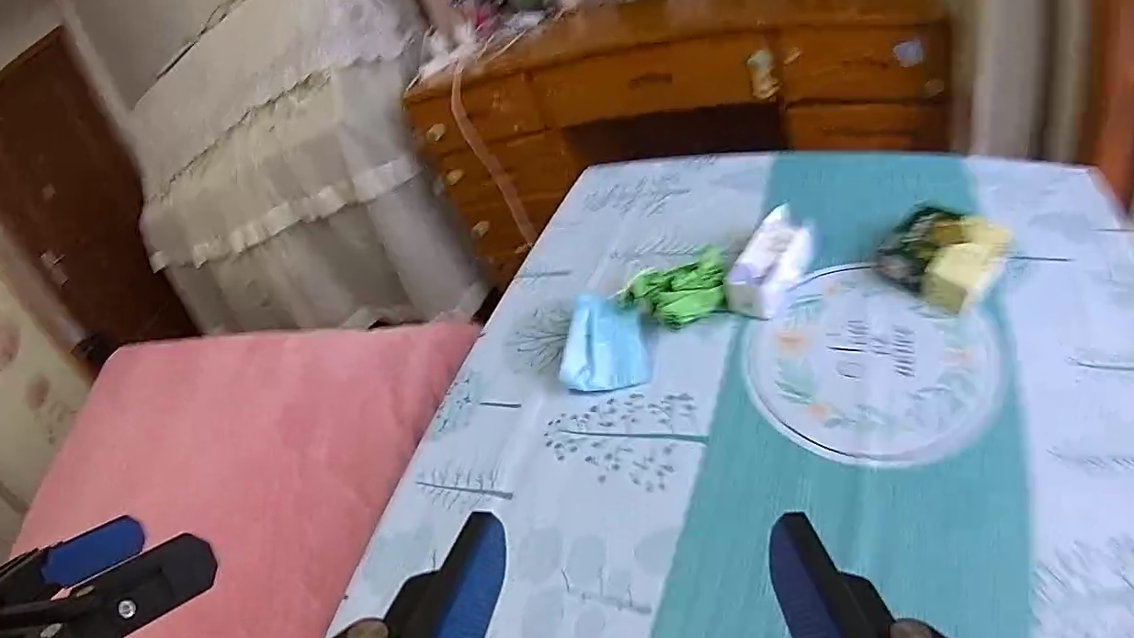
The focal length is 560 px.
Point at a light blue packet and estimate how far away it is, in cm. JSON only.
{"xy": [604, 346], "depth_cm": 45.1}
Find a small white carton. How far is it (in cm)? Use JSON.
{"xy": [768, 271], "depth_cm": 44.1}
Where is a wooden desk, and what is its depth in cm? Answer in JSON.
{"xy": [681, 82], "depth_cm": 97.3}
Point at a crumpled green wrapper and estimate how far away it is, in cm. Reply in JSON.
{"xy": [678, 292], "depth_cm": 44.3}
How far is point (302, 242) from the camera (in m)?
1.398
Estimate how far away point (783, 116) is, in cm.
97.4
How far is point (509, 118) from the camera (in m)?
1.109
